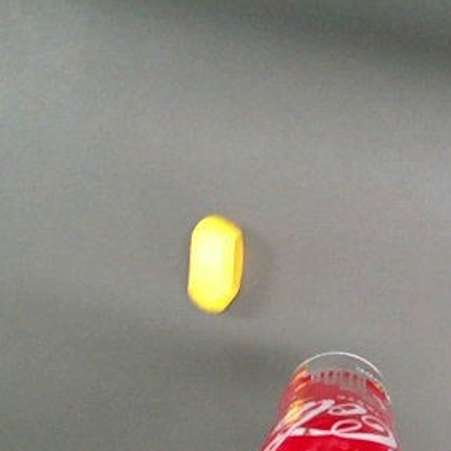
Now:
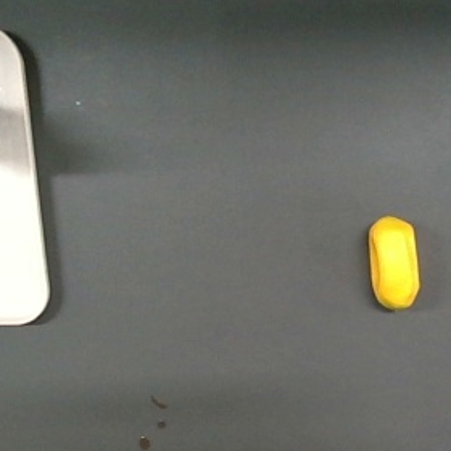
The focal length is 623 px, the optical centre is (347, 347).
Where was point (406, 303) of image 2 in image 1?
[217, 307]
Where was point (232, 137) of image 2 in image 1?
[86, 100]
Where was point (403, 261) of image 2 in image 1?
[219, 266]
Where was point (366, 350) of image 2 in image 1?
[179, 344]
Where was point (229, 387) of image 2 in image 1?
[40, 347]
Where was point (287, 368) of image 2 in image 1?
[99, 342]
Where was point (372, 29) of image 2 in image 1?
[244, 26]
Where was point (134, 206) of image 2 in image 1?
out of view
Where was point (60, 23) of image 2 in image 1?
out of view
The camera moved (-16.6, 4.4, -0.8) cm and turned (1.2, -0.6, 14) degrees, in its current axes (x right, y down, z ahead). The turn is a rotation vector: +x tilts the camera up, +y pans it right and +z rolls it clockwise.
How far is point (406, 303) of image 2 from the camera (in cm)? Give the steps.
In image 1: (217, 307)
Lens distortion: small
Without the rotation = (217, 307) rotated by (-1.2, 0.6, -14) degrees = (220, 352)
Disparity in x = 220 − 406 = -186 px
Pixels from centre = 220 − 347 = -127 px
Depth = (focal length × move right − pixels from centre × move ahead) ÷ disparity = (623 × (-16.6) − (-127) × (-0.8)) ÷ (-186) = (-10341.8 − 101.6) ÷ (-186) = -10443.4 ÷ (-186) = 56.1 cm
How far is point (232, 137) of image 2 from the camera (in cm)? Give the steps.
In image 1: (86, 100)
Lens distortion: small
Without the rotation = (86, 100) rotated by (-1.2, 0.6, -14) degrees = (46, 185)
Disparity in x = 46 − 232 = -186 px
Pixels from centre = 46 − 347 = -301 px
Depth = (focal length × move right − pixels from centre × move ahead) ÷ disparity = (623 × (-16.6) − (-301) × (-0.8)) ÷ (-186) = (-10341.8 − 240.8) ÷ (-186) = -10582.6 ÷ (-186) = 56.9 cm
